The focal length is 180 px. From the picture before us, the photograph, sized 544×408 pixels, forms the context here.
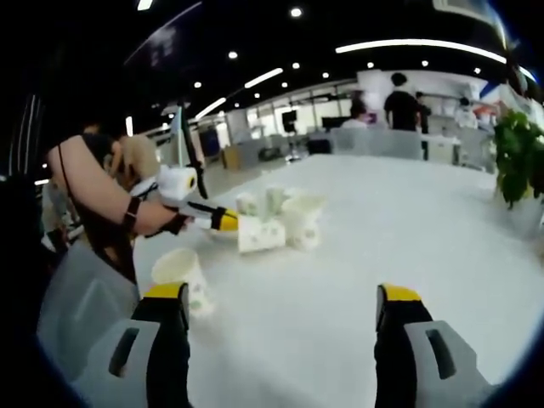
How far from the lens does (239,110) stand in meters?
5.09

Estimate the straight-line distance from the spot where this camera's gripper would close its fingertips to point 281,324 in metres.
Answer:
0.12

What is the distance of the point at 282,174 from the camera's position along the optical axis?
2.881 feet

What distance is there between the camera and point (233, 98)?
493.3 centimetres

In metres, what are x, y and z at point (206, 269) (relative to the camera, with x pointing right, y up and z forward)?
(-0.146, -0.124, 0.321)

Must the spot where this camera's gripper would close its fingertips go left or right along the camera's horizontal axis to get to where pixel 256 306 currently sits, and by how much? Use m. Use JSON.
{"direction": "left", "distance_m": 0.047}

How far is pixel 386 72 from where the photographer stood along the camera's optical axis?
3.12 meters

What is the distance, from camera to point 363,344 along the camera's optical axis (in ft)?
0.47

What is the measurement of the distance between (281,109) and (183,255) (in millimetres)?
5866

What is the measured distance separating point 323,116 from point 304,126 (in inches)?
26.37

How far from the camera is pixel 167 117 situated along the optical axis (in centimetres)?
456.9

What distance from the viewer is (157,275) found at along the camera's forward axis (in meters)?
0.18

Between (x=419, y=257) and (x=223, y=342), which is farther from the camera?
(x=419, y=257)

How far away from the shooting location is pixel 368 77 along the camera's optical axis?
3547 millimetres

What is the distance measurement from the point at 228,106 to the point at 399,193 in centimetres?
592.8

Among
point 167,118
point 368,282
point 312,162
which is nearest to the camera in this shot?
point 368,282

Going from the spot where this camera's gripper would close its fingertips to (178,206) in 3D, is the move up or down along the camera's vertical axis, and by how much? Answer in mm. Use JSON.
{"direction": "up", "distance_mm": 54}

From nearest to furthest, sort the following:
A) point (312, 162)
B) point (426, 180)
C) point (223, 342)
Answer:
point (223, 342)
point (426, 180)
point (312, 162)

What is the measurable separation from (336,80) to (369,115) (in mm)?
2911

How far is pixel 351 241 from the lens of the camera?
326 millimetres

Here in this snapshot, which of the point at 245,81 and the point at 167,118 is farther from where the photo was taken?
the point at 167,118

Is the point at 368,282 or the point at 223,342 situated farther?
the point at 368,282

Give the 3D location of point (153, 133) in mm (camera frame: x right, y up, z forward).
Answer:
(-4340, 2506, 4635)

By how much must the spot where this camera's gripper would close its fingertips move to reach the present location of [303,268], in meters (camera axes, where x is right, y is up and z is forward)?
(0.026, -0.048, 0.161)

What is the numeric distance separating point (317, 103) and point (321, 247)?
18.463ft

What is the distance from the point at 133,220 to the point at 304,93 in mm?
5908

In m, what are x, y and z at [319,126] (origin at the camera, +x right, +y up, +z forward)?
(1.183, 2.473, 5.081)
